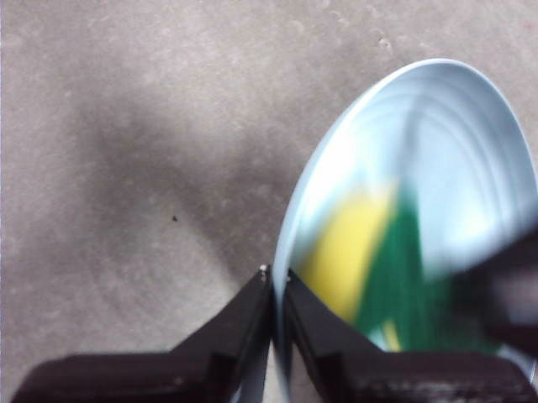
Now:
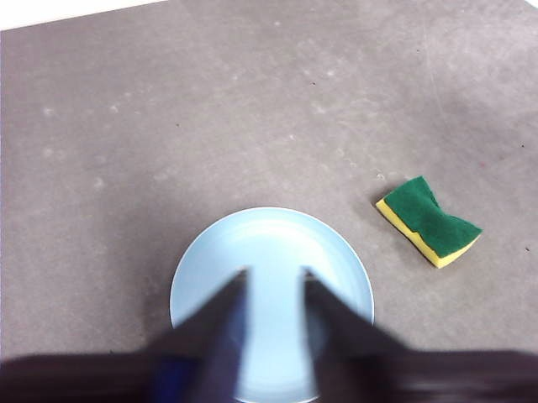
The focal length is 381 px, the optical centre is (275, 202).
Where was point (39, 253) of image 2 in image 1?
out of view
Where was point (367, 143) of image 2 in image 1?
out of view
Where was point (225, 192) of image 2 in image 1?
[132, 71]
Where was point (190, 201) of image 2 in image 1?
[69, 86]
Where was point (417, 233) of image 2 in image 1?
hidden
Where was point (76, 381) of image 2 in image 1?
on the gripper
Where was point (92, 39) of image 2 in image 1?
out of view
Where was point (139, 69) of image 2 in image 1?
out of view
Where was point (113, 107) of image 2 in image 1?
out of view
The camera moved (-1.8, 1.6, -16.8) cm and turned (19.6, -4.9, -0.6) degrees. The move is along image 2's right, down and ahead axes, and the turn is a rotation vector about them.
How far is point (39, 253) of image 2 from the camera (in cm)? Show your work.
In image 1: out of view, so can't triangulate
Depth: about 40.3 cm
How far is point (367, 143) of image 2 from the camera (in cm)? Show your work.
In image 1: out of view, so can't triangulate
Depth: about 55.6 cm
